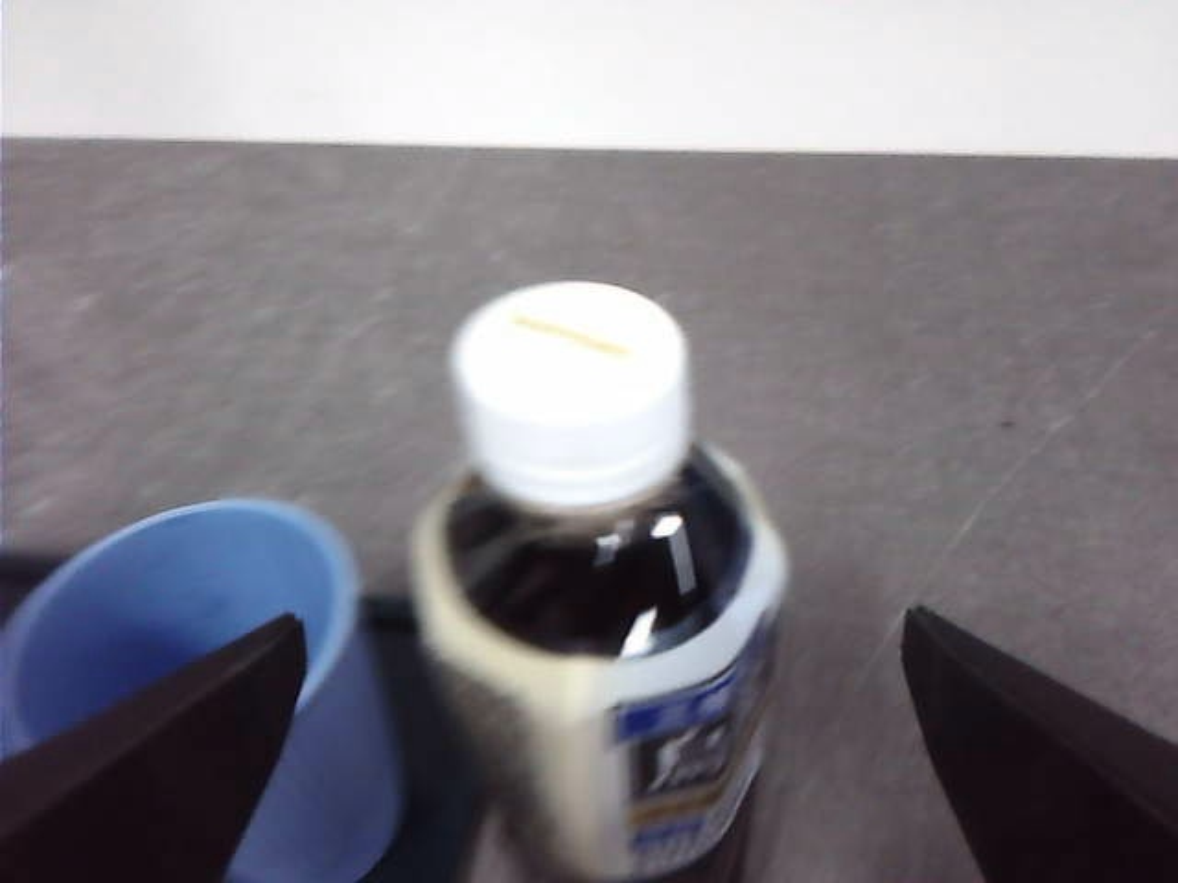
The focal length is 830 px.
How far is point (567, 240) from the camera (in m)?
0.53
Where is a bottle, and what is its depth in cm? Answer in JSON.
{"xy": [602, 565], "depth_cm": 11.7}
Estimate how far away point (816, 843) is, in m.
0.26
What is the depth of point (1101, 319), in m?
0.45
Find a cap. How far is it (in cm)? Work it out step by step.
Pixel: (571, 368)
Edge pixels: (457, 400), (686, 388)
Span in the image = sqrt((686 - 457)^2 + (400 - 388)^2) = 229 px
Real span ≈ 3.2 cm
Depth = focal length * real span / span in the image = 830 * 3.2 / 229 = 11.6 cm
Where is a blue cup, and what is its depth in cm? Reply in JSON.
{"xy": [161, 593], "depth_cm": 23.2}
